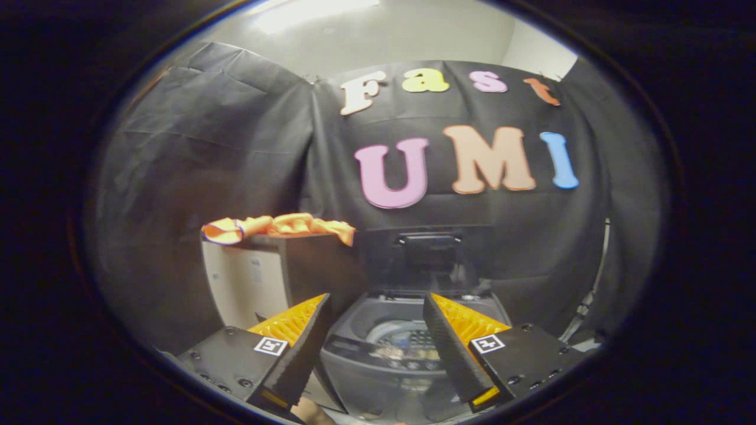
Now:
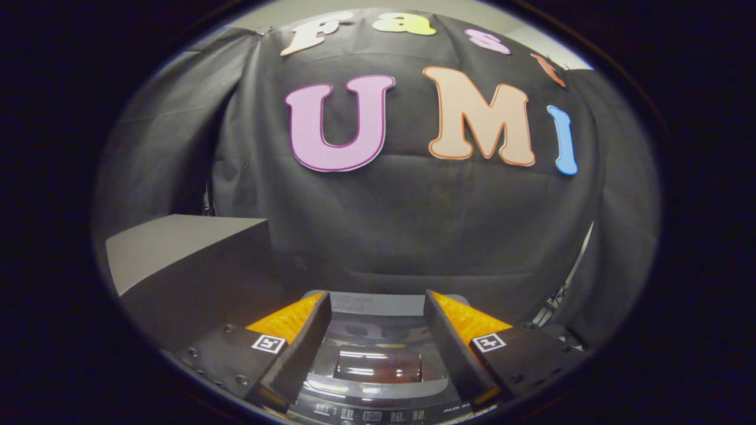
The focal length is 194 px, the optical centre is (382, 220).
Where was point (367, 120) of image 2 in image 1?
[413, 172]
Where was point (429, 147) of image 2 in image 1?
[453, 187]
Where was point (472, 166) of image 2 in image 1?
[486, 196]
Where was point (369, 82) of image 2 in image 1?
[411, 144]
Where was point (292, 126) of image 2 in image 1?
[362, 176]
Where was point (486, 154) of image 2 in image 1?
[494, 187]
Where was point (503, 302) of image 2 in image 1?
[531, 305]
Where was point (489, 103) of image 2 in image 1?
[491, 147]
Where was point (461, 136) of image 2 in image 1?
[474, 176]
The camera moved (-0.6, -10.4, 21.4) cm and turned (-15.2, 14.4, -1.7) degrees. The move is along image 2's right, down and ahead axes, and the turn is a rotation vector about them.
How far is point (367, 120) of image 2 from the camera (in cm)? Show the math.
Match in image 1: (413, 172)
Lens distortion: too large to triangulate
Depth ≈ 39.2 cm
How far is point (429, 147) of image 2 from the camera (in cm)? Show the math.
Match in image 1: (453, 187)
Lens distortion: too large to triangulate
Depth ≈ 39.2 cm
